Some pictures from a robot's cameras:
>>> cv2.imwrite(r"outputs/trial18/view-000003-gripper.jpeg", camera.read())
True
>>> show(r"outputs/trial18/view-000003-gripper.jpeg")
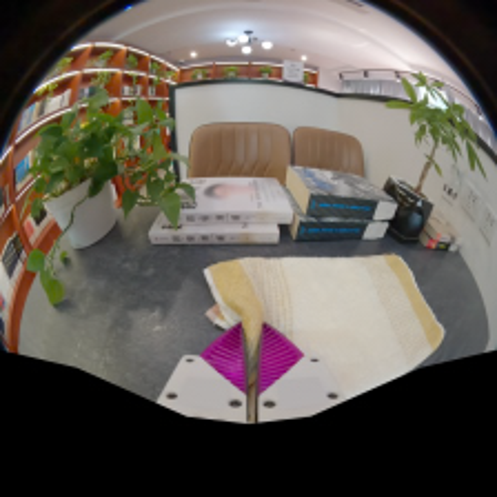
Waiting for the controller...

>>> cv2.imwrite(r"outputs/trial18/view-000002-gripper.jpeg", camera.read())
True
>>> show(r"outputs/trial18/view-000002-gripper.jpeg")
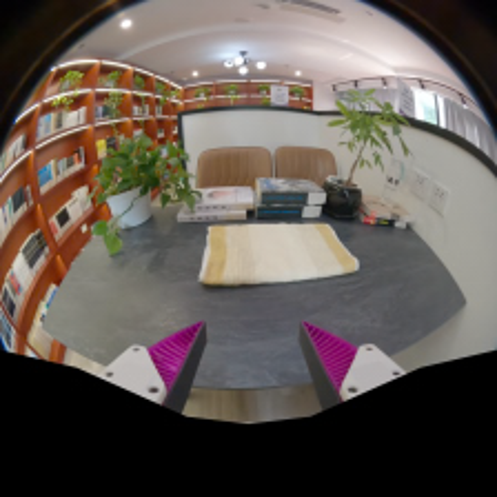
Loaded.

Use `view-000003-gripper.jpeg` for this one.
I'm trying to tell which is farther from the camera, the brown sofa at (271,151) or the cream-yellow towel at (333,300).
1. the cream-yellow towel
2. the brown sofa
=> 2
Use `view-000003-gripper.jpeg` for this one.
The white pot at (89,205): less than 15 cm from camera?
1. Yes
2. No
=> 2
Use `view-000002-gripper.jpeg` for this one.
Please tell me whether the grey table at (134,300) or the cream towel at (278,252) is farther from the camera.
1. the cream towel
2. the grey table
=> 1
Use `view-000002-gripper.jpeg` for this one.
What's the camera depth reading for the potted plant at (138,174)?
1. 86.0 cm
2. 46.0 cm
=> 2
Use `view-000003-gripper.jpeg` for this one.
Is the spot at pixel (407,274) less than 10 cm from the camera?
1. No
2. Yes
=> 1
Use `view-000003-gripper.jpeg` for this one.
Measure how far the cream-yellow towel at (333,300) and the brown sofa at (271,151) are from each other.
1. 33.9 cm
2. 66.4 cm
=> 2
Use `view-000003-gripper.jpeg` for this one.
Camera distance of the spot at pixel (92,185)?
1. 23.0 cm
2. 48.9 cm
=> 1
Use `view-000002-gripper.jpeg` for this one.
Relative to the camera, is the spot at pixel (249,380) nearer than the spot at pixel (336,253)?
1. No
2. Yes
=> 2
